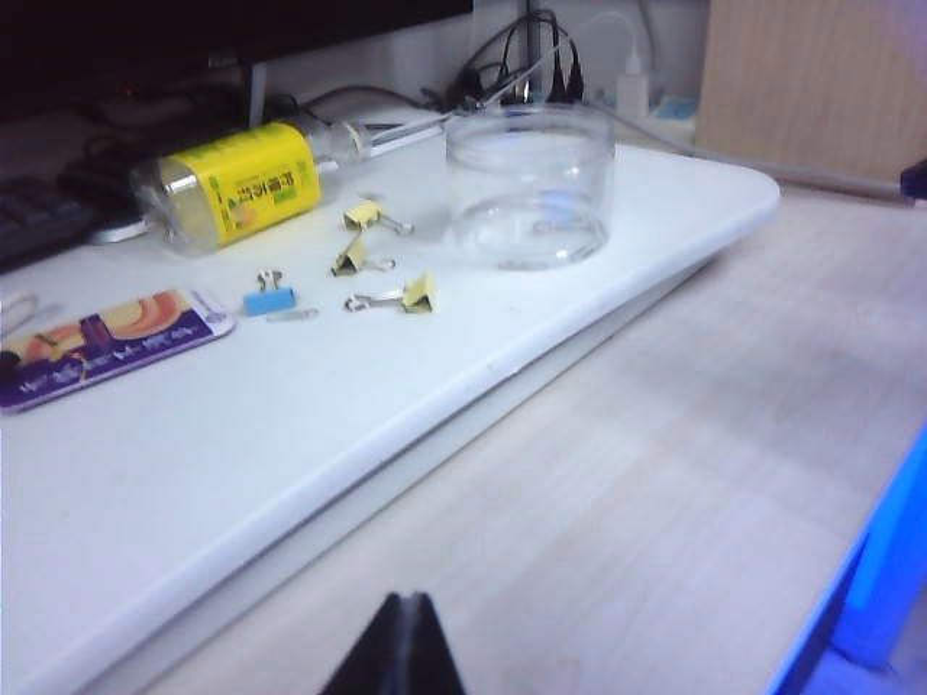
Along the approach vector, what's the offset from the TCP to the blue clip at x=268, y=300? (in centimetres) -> Roughly 26 centimetres ahead of the tips.
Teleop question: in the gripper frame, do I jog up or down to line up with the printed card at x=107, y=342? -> It's down.
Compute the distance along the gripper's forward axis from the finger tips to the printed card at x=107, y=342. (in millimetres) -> Roughly 233 millimetres ahead of the tips.
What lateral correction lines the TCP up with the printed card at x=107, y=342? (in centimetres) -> That's 18 centimetres left.
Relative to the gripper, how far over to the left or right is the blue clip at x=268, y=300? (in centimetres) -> 11 centimetres left, roughly.
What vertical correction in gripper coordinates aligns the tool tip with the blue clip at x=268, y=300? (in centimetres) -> Move 7 centimetres down.
